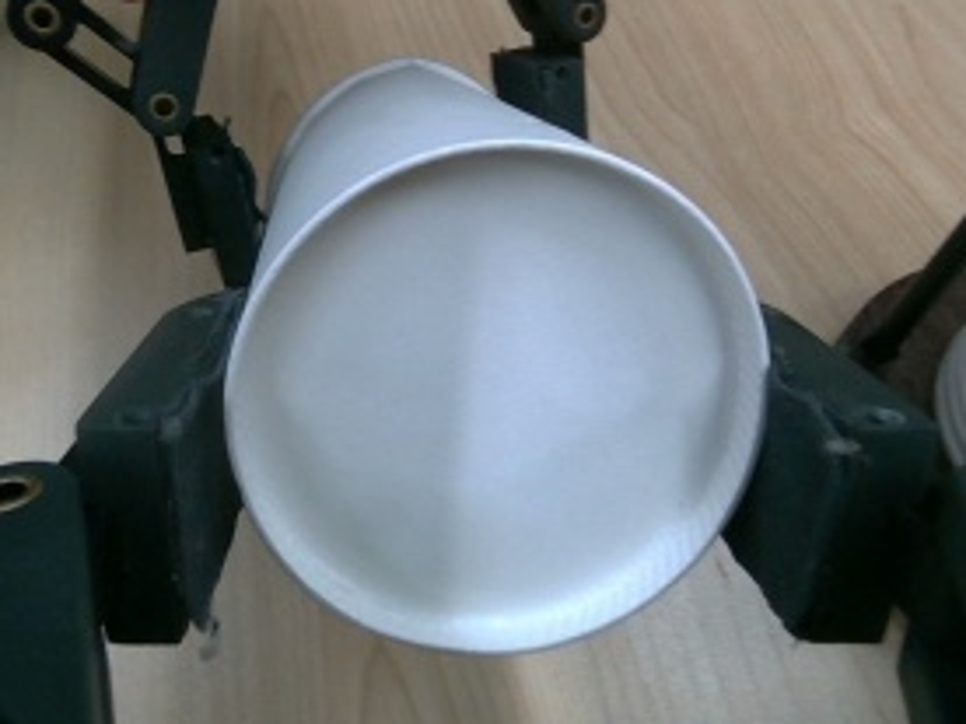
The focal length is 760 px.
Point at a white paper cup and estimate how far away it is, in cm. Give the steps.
Position in the image: (495, 379)
Opposite edges: (260, 269), (727, 517)
Apparent size = sqrt((727 - 260)^2 + (517 - 269)^2) = 529 px
Physical size: about 5.5 cm
Depth = focal length * physical size / apparent size = 760 * 5.5 / 529 = 7.9 cm
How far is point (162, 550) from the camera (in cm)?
7.1
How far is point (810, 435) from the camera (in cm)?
7.3
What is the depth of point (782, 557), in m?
0.078
